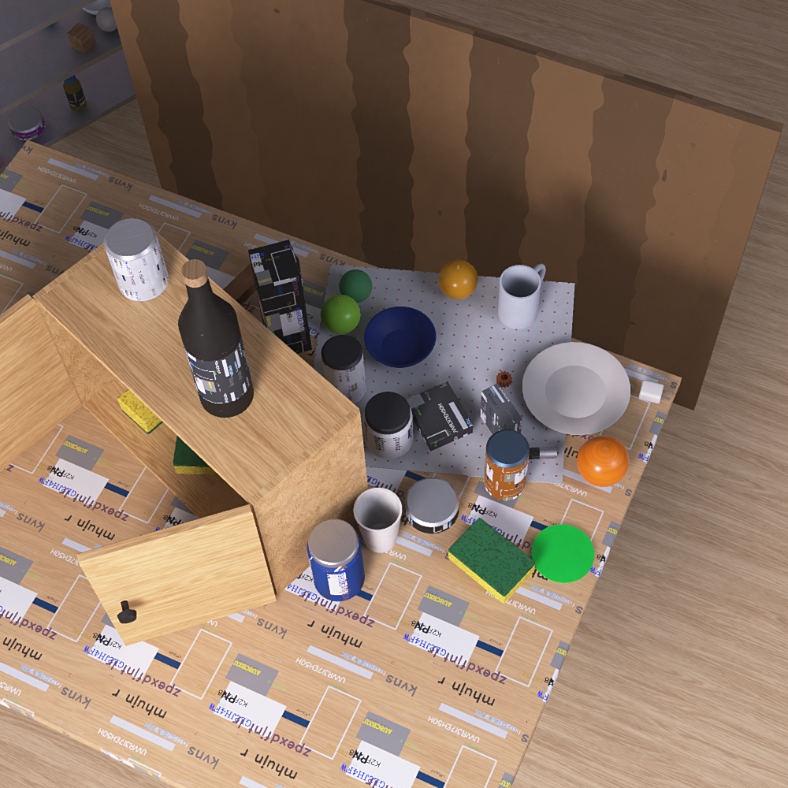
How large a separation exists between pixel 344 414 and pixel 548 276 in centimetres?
102.5

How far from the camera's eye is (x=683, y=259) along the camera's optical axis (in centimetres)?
262.1

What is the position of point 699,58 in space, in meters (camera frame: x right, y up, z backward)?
(0.769, 0.844, -3.537)

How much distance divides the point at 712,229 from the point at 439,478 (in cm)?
72.7

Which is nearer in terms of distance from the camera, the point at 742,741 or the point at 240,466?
the point at 240,466

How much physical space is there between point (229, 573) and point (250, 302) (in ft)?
1.921

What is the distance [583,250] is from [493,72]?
1.492 ft

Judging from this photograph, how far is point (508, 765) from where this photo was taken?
2.008 metres

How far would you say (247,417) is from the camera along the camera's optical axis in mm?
1944

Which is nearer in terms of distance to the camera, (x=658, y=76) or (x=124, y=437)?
(x=124, y=437)

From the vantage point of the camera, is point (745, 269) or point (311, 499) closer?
point (311, 499)

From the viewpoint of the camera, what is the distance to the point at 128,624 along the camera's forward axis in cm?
205.0

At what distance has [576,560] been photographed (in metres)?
2.159

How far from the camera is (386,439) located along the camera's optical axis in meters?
2.196

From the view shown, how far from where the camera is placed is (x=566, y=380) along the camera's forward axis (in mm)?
2318

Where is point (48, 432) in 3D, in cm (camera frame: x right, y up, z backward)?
(-56.6, -6.3, -230.2)

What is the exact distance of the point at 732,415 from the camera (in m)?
3.021
